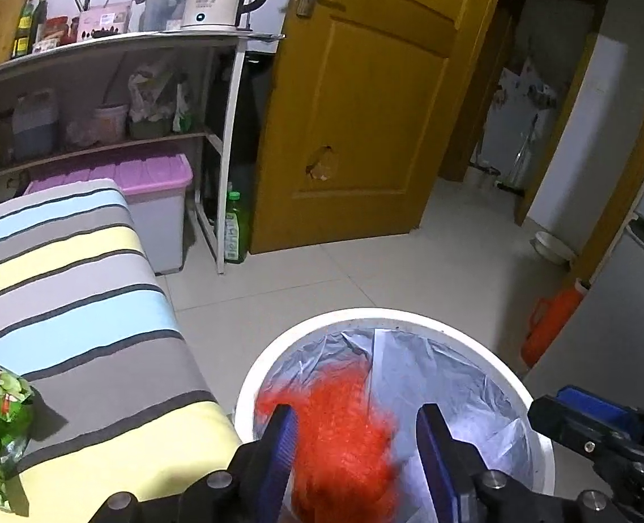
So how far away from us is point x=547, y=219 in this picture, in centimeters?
about 206.5 centimeters
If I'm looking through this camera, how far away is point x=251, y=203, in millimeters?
about 1127 millimeters
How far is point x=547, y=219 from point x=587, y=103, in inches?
about 35.4 inches
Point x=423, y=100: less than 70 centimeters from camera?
no
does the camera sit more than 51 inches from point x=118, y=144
no
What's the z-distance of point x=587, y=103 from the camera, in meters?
about 1.594 meters
